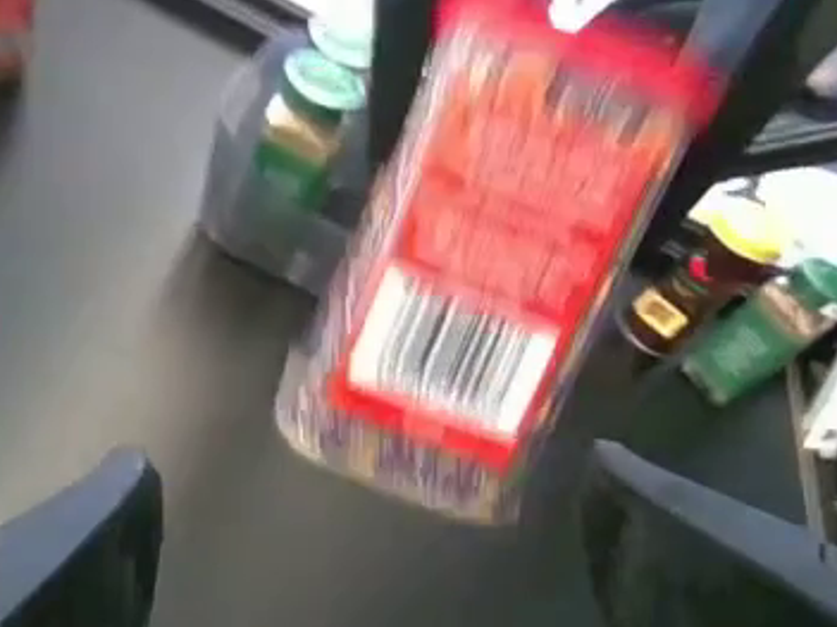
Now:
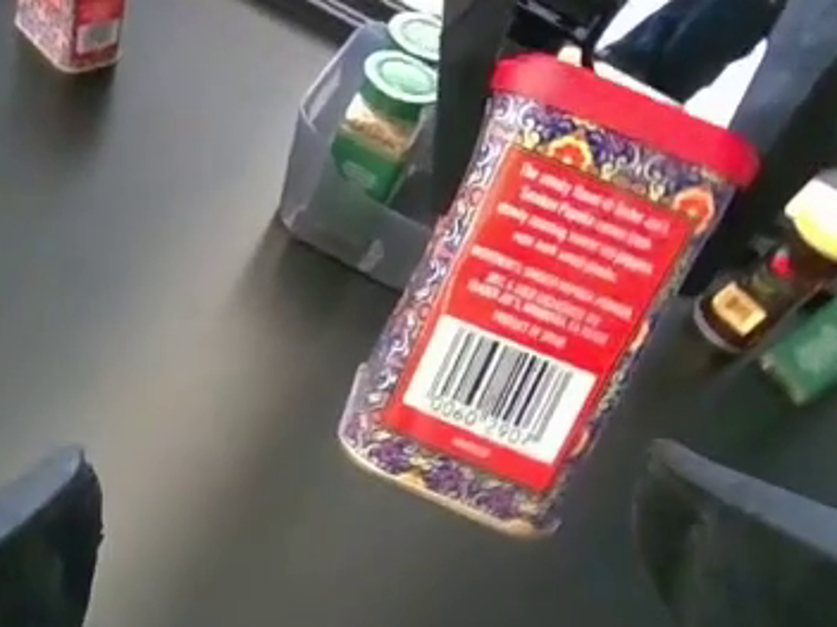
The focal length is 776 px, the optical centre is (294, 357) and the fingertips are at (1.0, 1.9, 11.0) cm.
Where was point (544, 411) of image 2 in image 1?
[502, 381]
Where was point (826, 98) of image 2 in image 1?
[784, 24]
